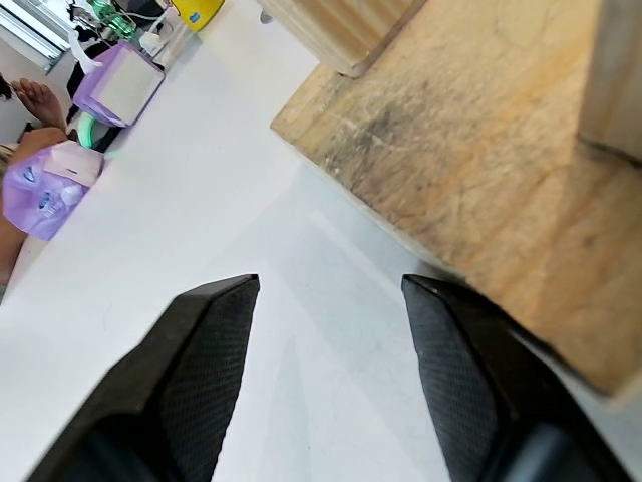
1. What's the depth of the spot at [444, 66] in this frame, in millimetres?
104 mm
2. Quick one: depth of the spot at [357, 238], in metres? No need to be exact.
0.14 m
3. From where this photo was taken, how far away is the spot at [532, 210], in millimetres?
70 mm
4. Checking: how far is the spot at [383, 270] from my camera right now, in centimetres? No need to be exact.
12 cm
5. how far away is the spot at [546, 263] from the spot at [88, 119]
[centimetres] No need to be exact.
66 cm
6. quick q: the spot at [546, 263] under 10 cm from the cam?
Yes
